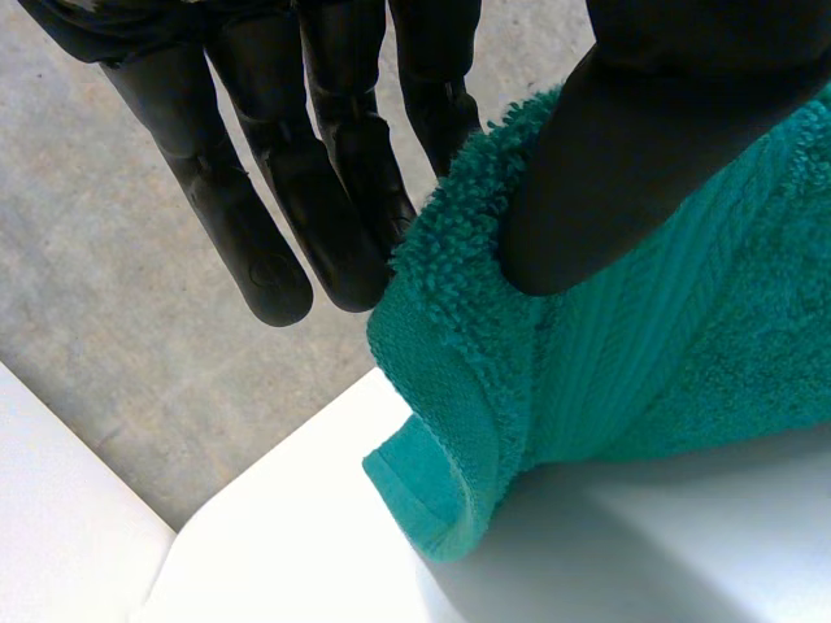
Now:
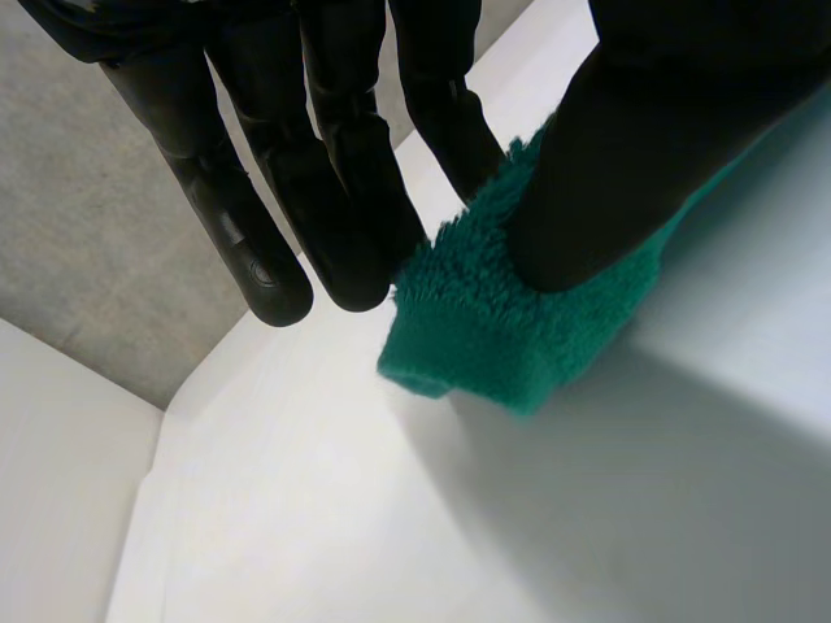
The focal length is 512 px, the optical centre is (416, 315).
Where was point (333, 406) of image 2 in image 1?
[365, 571]
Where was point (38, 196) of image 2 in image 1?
[120, 300]
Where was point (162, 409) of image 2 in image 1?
[176, 530]
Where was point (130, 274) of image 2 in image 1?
[181, 384]
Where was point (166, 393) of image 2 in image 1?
[183, 513]
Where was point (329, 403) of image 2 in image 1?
[361, 565]
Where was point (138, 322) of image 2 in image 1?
[176, 433]
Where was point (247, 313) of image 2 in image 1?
[284, 440]
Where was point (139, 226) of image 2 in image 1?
[202, 340]
